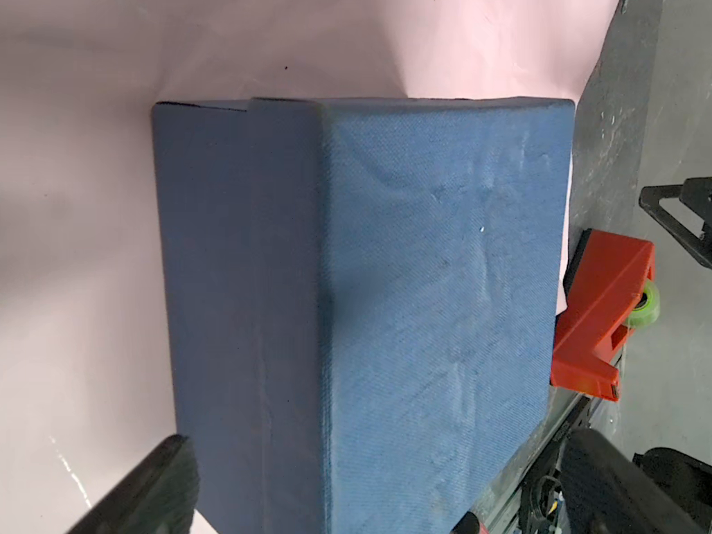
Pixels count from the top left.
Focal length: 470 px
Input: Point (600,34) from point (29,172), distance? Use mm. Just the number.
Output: 470
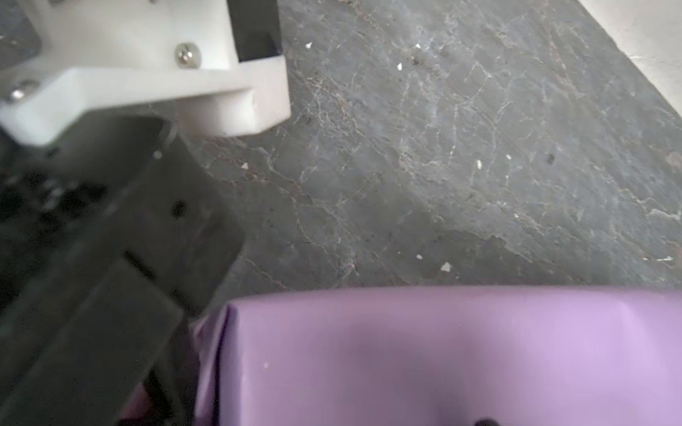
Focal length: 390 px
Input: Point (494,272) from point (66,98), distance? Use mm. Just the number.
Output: 204
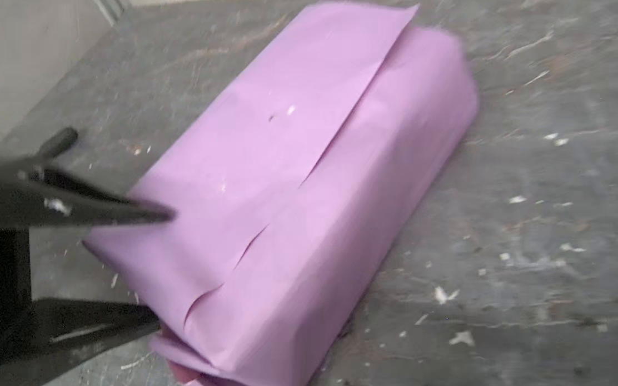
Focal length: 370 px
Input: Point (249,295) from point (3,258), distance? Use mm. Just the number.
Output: 132
